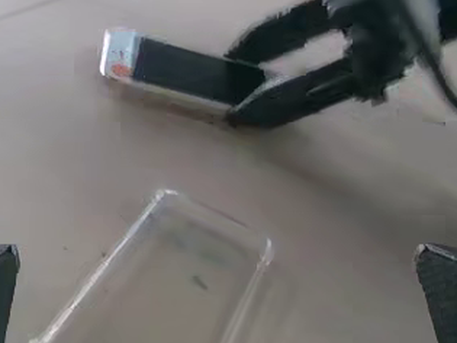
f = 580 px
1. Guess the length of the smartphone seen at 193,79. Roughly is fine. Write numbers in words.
Nine centimetres.
